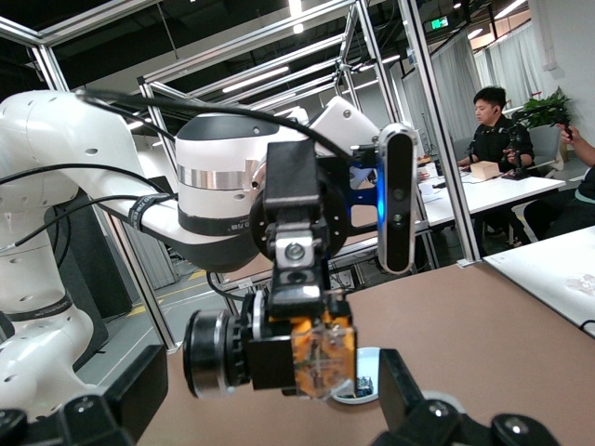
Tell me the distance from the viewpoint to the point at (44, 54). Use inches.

47.3 inches

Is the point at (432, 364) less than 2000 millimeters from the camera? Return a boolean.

True

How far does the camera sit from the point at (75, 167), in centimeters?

43.0 centimeters

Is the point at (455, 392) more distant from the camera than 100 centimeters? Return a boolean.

False

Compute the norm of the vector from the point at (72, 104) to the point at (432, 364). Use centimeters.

82.9 centimeters

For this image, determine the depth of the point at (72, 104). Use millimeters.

448 millimeters

